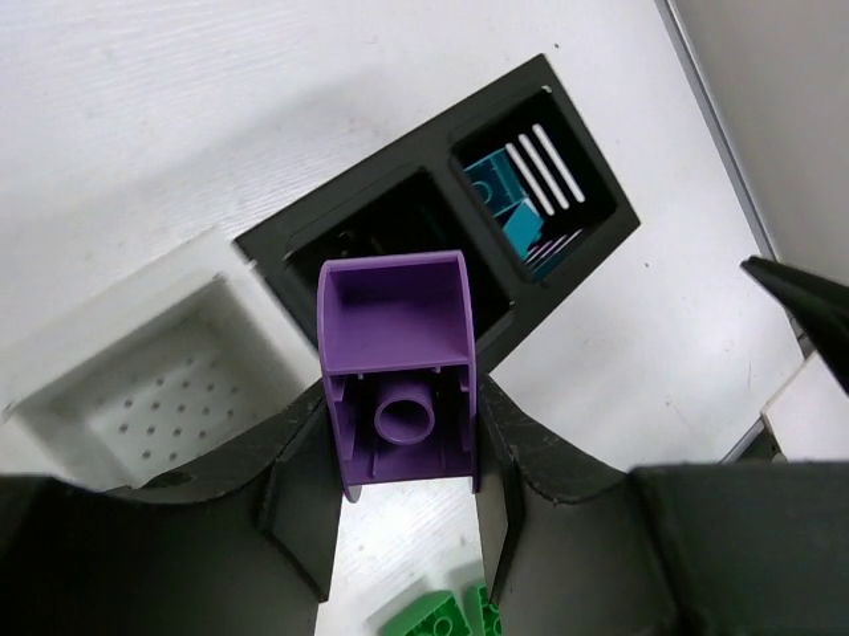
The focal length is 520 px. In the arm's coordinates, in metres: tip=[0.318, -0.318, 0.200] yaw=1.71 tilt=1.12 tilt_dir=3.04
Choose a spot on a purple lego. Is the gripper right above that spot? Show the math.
Purple lego: pixel (395, 337)
Where the gripper would land: (407, 382)
Error right in the picture ≈ -0.015 m
Error up in the picture ≈ 0.008 m
Picture right, in the arm's axes = (cos(yaw), sin(yaw)) = (cos(1.71), sin(1.71)) = (-0.139, 0.990)
Picture up, in the arm's axes = (-sin(yaw), cos(yaw)) = (-0.990, -0.139)
Move = error right * picture right + error up * picture up = -0.015 * (-0.139, 0.990) + 0.008 * (-0.990, -0.139) = (-0.006, -0.016) m
Target = tip + move = (0.318, -0.318) + (-0.006, -0.016) = (0.312, -0.334) m
Distance to move = sqrt((-0.006)^2 + (-0.016)^2) = 0.017 m
Lined up (within 0.02 m)? 0.017 < 0.02, so yes
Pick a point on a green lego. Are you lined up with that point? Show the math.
Green lego: pixel (434, 615)
Where the gripper would land: (407, 382)
Error right in the picture ≈ 0.094 m
Error up in the picture ≈ -0.133 m
Picture right, in the arm's axes = (cos(yaw), sin(yaw)) = (cos(1.71), sin(1.71)) = (-0.139, 0.990)
Picture up, in the arm's axes = (-sin(yaw), cos(yaw)) = (-0.990, -0.139)
Move = error right * picture right + error up * picture up = 0.094 * (-0.139, 0.990) + (-0.133) * (-0.990, -0.139) = (0.119, 0.112) m
Target = tip + move = (0.318, -0.318) + (0.119, 0.112) = (0.437, -0.206) m
Distance to move = sqrt(0.119^2 + 0.112^2) = 0.163 m
Lined up (within 0.02 m)? 0.163 >= 0.02, so no
